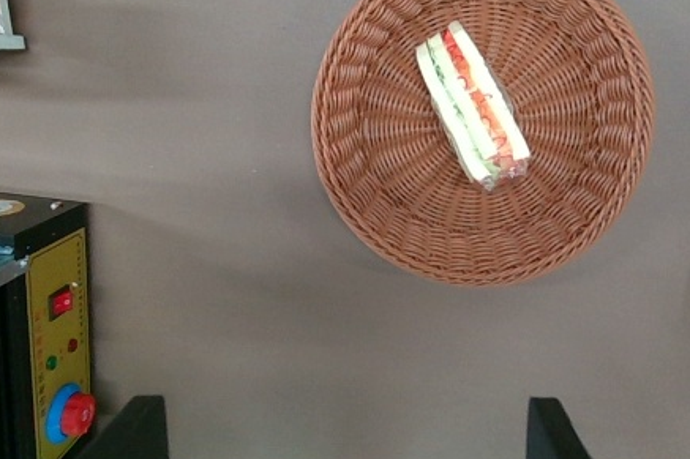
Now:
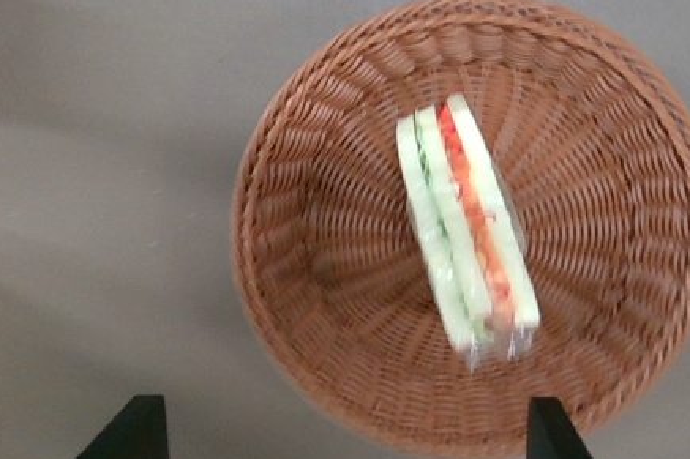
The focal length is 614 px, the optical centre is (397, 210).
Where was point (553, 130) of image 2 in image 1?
[527, 36]
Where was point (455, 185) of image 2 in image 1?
[462, 80]
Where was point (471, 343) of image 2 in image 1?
[486, 176]
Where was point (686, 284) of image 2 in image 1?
[636, 130]
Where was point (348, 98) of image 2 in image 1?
[378, 38]
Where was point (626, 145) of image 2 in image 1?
[581, 39]
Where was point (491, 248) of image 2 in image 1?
[491, 115]
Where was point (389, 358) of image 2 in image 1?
[436, 226]
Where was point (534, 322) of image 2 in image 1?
[527, 159]
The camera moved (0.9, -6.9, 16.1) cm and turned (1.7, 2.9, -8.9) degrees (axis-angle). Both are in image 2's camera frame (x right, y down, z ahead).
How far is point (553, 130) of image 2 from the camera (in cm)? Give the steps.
Same point in image 1: (527, 36)
Lens distortion: small
Without the rotation = (527, 36) rotated by (-1.7, -2.9, 8.9) degrees = (518, 76)
Parallax in y = 76 − 130 = -54 px
Pixels from centre = 76 − 210 = -134 px
Depth = (focal length × move down − pixels from centre × move ahead) ÷ parallax = (614 × (-6.9) − (-134) × 16.1) ÷ (-54) = (-4236.6 − (-2157.4)) ÷ (-54) = -2079.2 ÷ (-54) = 38.5 cm
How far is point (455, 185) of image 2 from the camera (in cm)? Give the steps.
Same point in image 1: (462, 80)
Lens distortion: small
Without the rotation = (462, 80) rotated by (-1.7, -2.9, 8.9) degrees = (448, 109)
Parallax in y = 109 − 185 = -76 px
Pixels from centre = 109 − 210 = -101 px
Depth = (focal length × move down − pixels from centre × move ahead) ÷ parallax = (614 × (-6.9) − (-101) × 16.1) ÷ (-76) = (-4236.6 − (-1626.1)) ÷ (-76) = -2610.5 ÷ (-76) = 34.3 cm
